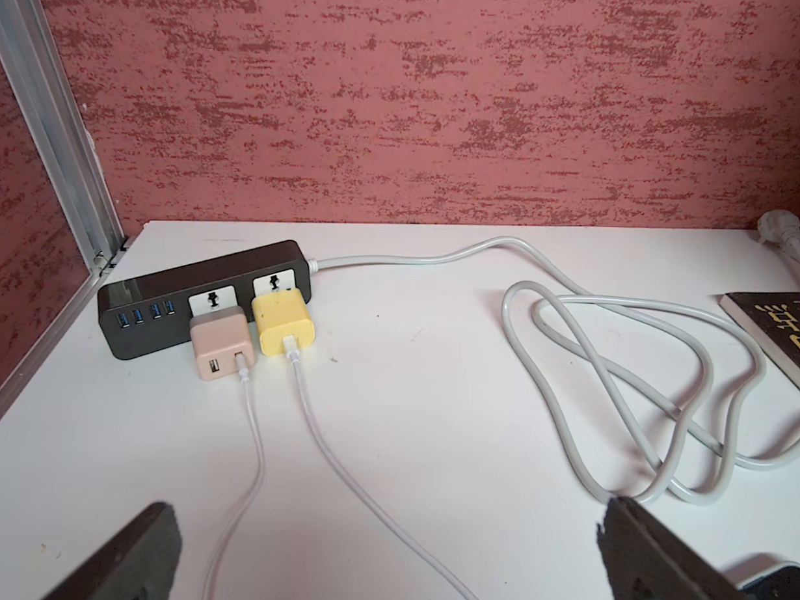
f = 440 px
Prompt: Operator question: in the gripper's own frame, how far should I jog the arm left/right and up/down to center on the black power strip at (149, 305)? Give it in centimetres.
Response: Left: 17.7 cm, down: 7.9 cm.

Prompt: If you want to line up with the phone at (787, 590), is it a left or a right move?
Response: Right.

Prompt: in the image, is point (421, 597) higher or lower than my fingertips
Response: Lower.

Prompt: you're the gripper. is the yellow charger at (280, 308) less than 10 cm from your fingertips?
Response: No.

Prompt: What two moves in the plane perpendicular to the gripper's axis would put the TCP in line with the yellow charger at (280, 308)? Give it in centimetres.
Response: Left: 8.8 cm, down: 9.5 cm.

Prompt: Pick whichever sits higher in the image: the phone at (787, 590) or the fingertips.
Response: The fingertips.

